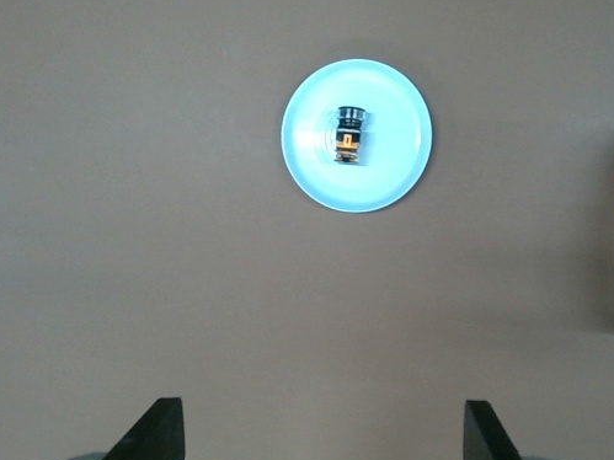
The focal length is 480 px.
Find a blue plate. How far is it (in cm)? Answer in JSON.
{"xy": [394, 151], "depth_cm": 59.5}
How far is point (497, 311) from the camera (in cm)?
61.9
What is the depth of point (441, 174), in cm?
60.2
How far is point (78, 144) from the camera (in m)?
0.637
